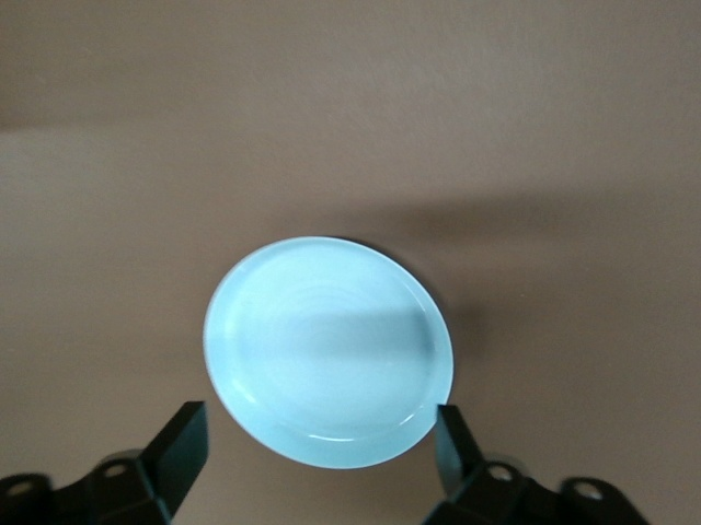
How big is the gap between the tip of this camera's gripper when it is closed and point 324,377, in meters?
0.169

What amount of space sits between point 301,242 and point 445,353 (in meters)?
0.129

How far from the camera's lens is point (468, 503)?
3.70 inches

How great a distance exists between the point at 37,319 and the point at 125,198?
0.153m

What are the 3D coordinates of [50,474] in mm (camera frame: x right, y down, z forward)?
(-302, 210, 419)

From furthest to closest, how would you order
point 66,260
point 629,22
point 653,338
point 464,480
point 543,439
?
1. point 66,260
2. point 543,439
3. point 653,338
4. point 629,22
5. point 464,480

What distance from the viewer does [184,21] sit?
0.285 meters

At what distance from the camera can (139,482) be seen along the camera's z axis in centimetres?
10.5

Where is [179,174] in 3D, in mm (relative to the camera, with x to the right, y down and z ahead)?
(-130, -67, 314)

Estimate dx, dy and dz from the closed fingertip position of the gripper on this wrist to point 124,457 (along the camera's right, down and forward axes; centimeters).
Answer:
(-5.1, -0.7, -5.0)

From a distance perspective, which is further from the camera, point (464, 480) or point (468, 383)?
point (468, 383)

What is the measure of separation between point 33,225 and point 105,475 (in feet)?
1.088

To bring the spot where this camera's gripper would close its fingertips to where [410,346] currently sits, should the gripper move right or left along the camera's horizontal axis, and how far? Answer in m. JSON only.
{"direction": "right", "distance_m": 0.052}

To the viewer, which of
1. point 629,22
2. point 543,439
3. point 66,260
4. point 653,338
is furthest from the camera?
point 66,260

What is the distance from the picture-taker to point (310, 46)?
0.273 metres

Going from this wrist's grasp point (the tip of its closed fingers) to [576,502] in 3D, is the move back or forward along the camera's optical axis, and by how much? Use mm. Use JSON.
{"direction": "back", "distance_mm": 69}

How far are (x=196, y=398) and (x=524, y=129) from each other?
329 mm

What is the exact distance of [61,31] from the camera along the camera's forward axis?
304 millimetres

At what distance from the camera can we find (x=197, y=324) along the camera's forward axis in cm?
34.5

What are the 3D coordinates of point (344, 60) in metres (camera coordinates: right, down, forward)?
(-0.006, -0.131, 0.272)

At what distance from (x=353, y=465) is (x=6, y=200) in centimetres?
35.7

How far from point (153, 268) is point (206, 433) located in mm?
224

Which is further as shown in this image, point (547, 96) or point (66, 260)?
point (66, 260)

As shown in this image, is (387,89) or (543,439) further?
(543,439)

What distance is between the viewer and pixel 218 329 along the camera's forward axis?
0.328m

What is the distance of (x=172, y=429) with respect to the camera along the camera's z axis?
5.13 inches

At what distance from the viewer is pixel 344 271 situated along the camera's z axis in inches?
11.96
